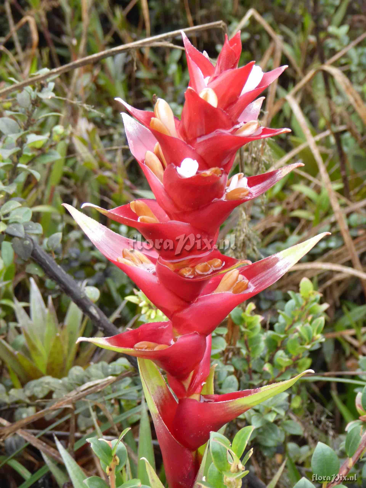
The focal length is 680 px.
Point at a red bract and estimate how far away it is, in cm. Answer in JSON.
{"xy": [159, 347], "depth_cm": 61.3}
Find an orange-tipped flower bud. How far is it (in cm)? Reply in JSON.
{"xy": [165, 115], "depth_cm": 59.2}
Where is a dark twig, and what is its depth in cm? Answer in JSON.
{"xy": [73, 292], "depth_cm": 79.9}
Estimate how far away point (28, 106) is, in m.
0.81
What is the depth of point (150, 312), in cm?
79.9
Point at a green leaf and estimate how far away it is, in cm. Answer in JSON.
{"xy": [144, 445], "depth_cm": 73.7}
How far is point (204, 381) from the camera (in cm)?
64.3
